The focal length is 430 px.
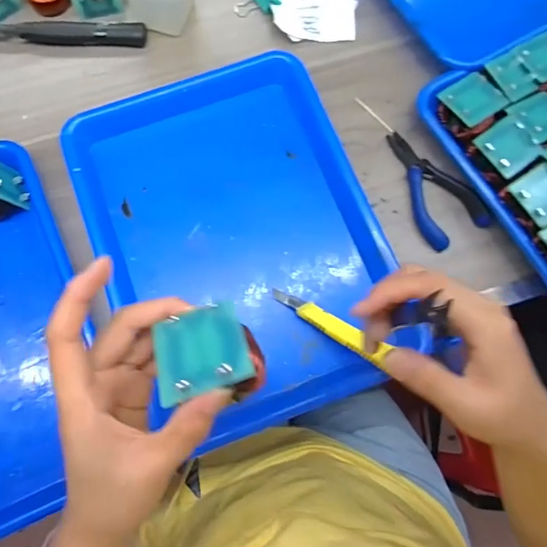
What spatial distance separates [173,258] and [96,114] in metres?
0.160

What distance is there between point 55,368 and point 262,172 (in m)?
0.296

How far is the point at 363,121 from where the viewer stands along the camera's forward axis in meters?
0.454

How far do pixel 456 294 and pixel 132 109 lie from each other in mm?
350

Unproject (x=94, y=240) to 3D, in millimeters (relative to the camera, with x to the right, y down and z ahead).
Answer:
(-163, -30, 376)

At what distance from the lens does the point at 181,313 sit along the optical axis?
0.708 ft

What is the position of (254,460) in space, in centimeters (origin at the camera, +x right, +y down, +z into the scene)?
(-2.1, 19.6, 44.7)

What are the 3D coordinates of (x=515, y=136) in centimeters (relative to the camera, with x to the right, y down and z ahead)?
(21.7, -12.4, 40.2)

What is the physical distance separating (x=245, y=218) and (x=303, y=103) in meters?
0.128

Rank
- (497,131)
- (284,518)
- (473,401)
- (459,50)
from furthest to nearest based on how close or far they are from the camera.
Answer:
(459,50) → (497,131) → (284,518) → (473,401)

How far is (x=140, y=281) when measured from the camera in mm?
394

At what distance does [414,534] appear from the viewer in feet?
1.214

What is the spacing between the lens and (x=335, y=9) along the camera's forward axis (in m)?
0.478

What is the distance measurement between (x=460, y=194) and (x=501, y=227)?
0.049m

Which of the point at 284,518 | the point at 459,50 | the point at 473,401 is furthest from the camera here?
the point at 459,50

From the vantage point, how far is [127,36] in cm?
45.0

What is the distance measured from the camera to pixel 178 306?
217 mm

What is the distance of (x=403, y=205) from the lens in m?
0.432

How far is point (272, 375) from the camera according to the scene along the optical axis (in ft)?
1.263

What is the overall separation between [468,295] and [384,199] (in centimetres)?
23.6

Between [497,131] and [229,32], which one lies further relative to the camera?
[229,32]

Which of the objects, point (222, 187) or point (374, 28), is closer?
point (222, 187)

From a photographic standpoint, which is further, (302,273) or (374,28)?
(374,28)
